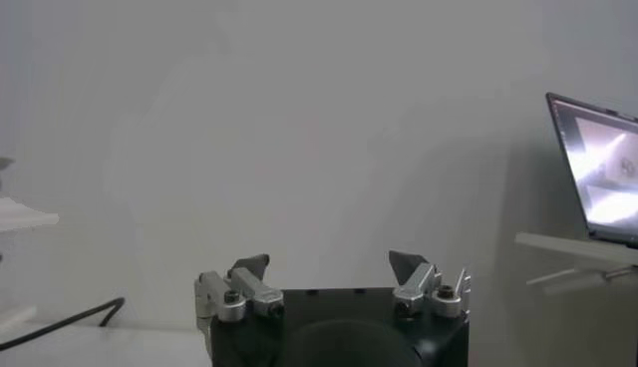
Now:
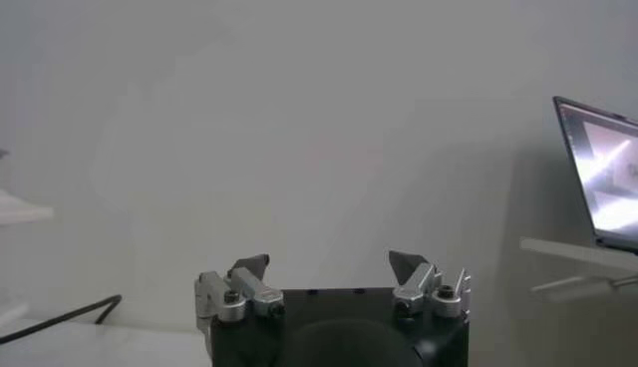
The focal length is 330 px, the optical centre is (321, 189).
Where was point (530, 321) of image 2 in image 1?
[528, 316]
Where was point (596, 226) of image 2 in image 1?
[589, 220]
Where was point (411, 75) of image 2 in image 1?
[404, 75]
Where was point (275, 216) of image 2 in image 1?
[274, 218]
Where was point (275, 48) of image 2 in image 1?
[270, 52]
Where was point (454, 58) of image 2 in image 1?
[446, 58]
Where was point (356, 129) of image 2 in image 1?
[351, 130]
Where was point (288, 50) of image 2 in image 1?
[283, 54]
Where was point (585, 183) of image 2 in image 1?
[578, 178]
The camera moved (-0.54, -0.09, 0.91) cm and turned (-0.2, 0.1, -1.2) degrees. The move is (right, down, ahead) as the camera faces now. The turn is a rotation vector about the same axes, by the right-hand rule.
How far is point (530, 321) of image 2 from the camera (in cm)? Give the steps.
In image 1: (528, 316)
Lens distortion: small
Without the rotation = (528, 316) rotated by (0.2, -0.1, 1.2) degrees = (524, 319)
Parallax in x = 524 − 530 = -6 px, too small to triangulate
Estimated depth ≈ 59.0 cm
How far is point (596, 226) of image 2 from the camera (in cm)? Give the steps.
In image 1: (589, 220)
Lens distortion: small
Without the rotation = (589, 220) rotated by (0.2, -0.1, 1.2) degrees = (587, 224)
Parallax in x = 587 − 596 = -9 px, too small to triangulate
Estimated depth ≈ 45.7 cm
